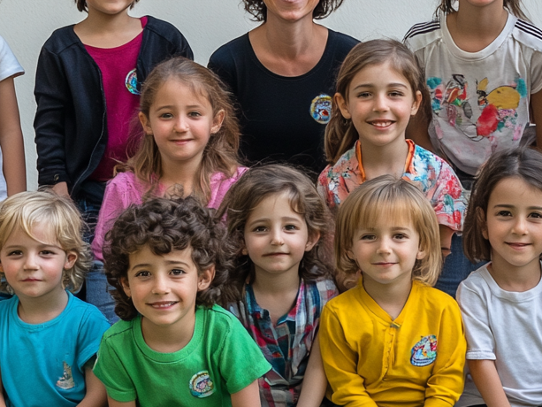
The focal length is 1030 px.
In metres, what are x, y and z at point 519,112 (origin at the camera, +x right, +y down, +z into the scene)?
(0.79, -0.29, 3.30)

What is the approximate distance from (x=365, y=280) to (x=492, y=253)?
0.39 metres

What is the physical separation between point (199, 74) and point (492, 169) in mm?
903

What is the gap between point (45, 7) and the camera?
4.32m

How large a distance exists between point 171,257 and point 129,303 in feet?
0.65

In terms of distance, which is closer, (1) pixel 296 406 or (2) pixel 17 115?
(1) pixel 296 406

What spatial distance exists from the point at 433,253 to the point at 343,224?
27 centimetres

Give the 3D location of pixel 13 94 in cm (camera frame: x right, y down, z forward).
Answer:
(-85, -36, 336)

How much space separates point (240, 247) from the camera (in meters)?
2.83

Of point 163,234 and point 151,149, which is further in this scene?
point 151,149

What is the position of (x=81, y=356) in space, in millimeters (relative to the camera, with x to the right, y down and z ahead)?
(-500, 403, 2696)

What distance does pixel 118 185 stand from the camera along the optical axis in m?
3.11

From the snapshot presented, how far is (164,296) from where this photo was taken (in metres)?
2.43

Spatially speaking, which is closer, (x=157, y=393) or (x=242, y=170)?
(x=157, y=393)

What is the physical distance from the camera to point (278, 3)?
10.9 feet

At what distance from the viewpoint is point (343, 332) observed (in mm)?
2752

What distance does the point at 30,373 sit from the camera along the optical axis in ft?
8.85

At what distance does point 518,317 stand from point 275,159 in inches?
39.1

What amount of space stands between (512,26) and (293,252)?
109cm

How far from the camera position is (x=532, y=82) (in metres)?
3.31

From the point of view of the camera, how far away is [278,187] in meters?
2.81
